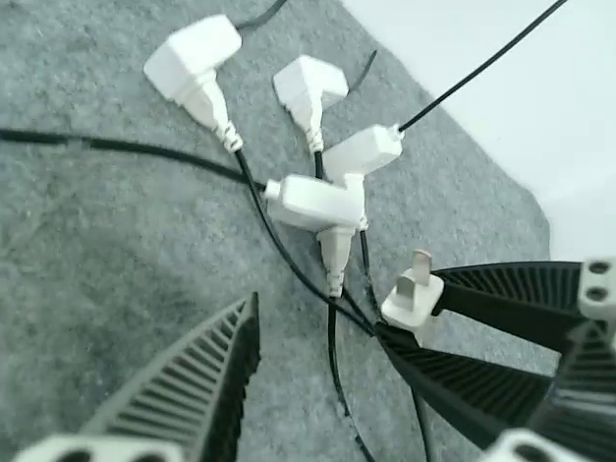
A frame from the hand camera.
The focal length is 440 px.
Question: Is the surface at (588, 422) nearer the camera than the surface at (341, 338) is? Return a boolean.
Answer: True

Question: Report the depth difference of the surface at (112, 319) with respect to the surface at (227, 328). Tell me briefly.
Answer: Around 6.0 cm, I think.

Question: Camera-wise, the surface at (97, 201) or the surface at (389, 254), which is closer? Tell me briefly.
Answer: the surface at (97, 201)

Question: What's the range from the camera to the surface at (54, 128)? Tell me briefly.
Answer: Depth: 17.6 cm.

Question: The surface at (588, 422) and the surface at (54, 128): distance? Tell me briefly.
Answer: Best guess: 19.4 cm.

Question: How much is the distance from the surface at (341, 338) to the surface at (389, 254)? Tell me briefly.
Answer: Estimated: 10.0 cm.

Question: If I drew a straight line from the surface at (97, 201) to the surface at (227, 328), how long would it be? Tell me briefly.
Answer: 10.3 cm or so.

